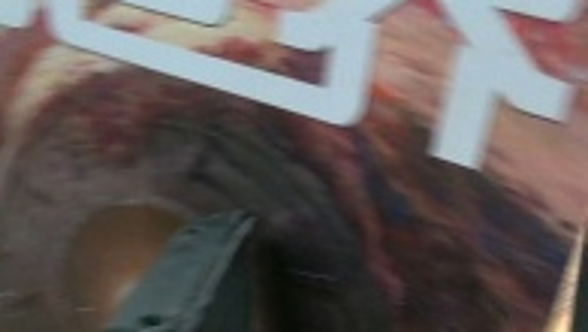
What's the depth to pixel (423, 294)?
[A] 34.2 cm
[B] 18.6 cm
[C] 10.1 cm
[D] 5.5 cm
C

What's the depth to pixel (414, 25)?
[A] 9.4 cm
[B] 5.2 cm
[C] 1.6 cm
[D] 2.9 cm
A

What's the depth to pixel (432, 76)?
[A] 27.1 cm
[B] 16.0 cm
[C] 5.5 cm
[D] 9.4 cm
D

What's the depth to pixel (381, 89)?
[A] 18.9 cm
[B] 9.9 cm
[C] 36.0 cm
B

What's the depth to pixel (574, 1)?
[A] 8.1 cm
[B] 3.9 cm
A

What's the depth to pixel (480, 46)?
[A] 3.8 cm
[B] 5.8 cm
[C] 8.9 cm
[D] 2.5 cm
C

